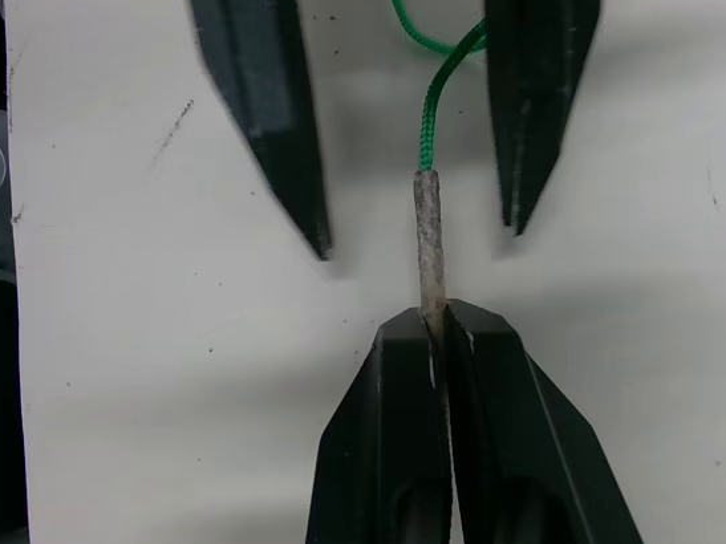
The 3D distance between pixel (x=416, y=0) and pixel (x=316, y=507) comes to 119 millimetres.
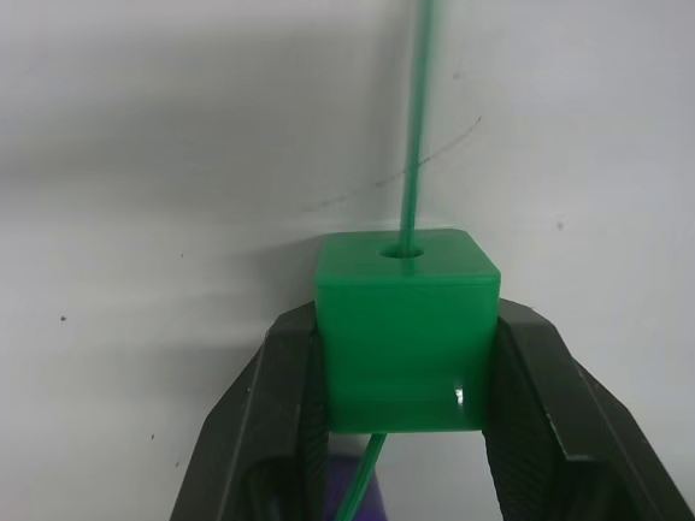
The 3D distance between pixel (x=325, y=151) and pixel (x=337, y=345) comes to 38 millimetres.
